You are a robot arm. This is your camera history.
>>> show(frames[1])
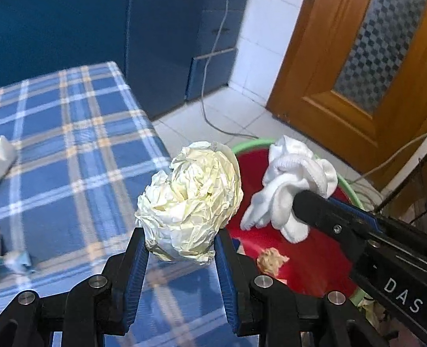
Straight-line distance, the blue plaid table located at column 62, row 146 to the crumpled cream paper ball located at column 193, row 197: 8 inches.
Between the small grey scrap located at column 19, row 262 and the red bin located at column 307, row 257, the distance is 17 inches.
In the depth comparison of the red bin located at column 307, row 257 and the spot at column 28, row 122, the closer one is the spot at column 28, row 122.
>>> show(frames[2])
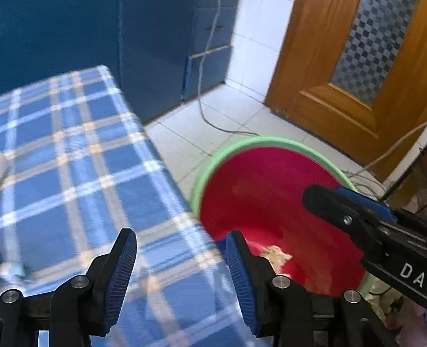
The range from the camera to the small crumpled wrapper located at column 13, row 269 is 5 inches.
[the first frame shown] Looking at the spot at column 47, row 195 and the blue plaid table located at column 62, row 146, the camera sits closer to the spot at column 47, row 195.
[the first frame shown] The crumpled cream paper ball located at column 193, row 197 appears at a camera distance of 4 inches.
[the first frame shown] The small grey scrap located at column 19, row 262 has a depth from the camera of 5 inches.
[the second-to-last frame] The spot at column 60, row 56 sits 20 inches from the camera.
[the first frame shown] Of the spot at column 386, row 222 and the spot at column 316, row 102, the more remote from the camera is the spot at column 316, row 102.
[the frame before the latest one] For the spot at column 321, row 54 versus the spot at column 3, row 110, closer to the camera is the spot at column 3, row 110.
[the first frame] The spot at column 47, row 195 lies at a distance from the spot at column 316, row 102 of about 49 inches.
